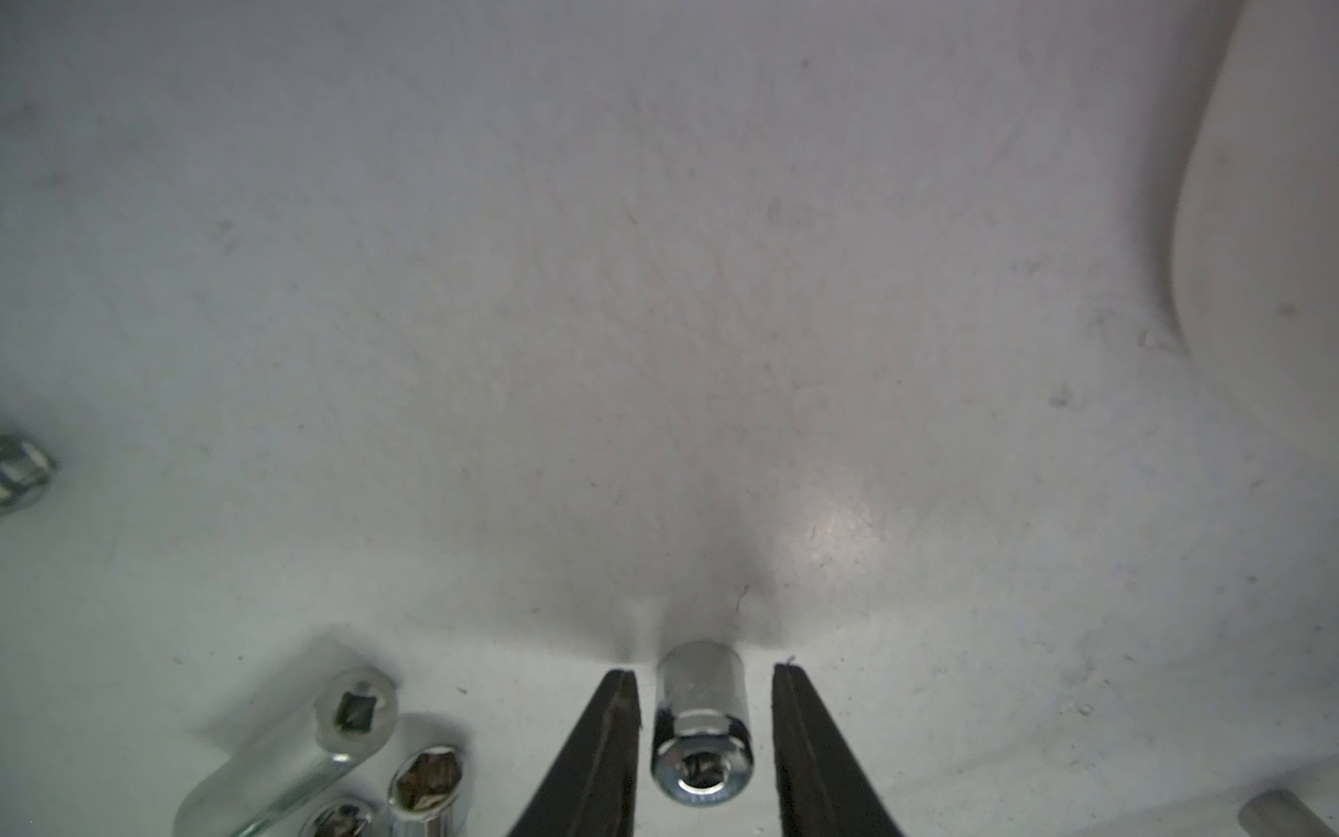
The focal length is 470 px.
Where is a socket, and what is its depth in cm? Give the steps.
Pixel: (700, 725)
Edge pixels: (655, 723), (747, 723)
Size in the image = 747 - 655 = 92 px
True size ≈ 1.8 cm
Distance = focal length × true size / size in the image = 470 × 1.8 / 92 = 9.2 cm
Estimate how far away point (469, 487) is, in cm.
8.7
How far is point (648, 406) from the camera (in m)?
0.082
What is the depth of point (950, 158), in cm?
6.9
